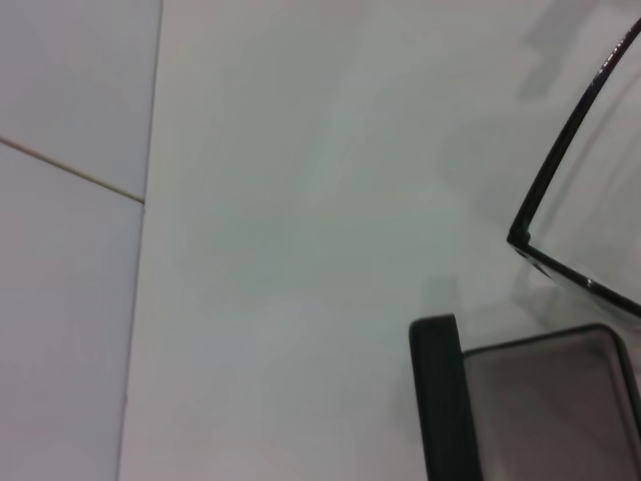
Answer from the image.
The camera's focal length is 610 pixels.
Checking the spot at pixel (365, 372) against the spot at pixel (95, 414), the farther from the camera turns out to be the spot at pixel (95, 414).
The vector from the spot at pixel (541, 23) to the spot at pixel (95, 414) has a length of 34.1 cm.
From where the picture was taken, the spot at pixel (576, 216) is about 27.7 cm away.
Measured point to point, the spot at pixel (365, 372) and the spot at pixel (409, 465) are 5.1 cm apart.
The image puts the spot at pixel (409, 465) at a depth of 28.9 cm.
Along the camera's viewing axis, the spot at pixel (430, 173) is 33.2 cm out.
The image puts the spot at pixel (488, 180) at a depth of 30.9 cm.
